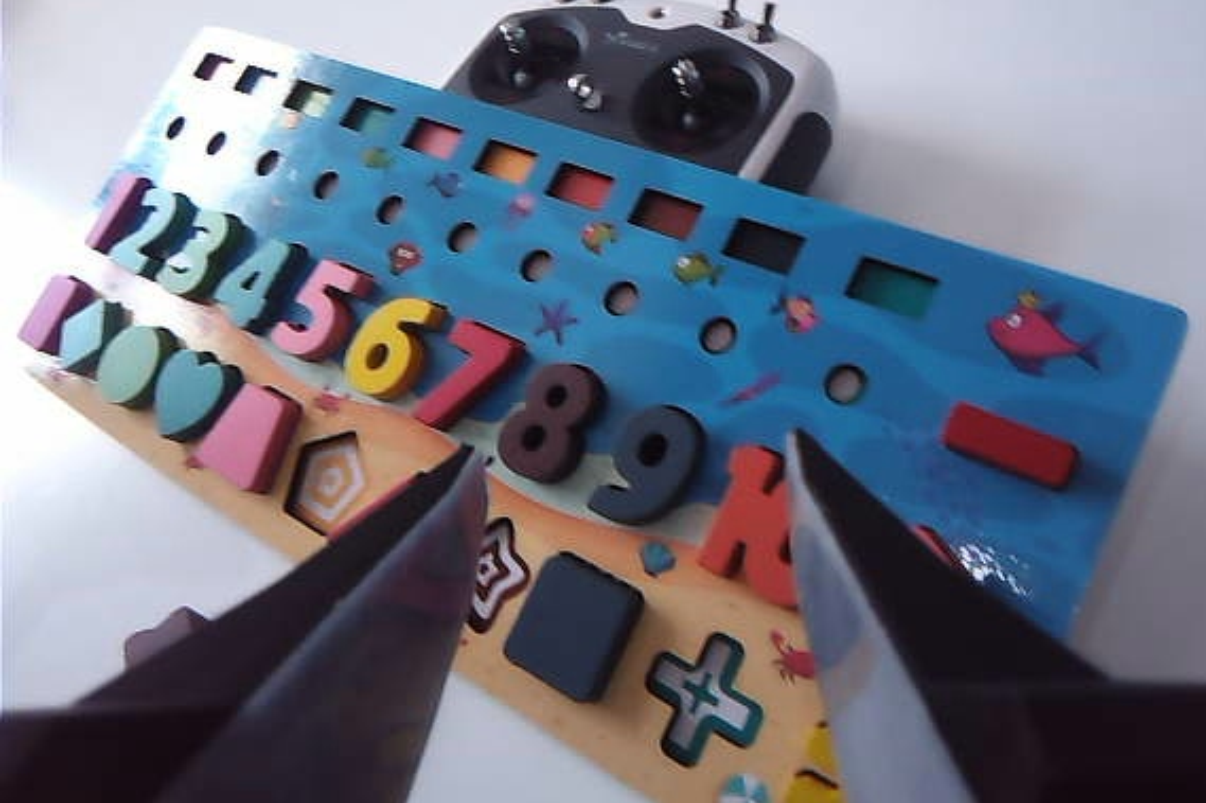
1. Tell me the width of the cube in the real world.
3.4 centimeters
2. Can you tell how far the remote controller is from the camera?
37.5 centimeters
3. How far back from the lens is the cube?
27.8 centimeters
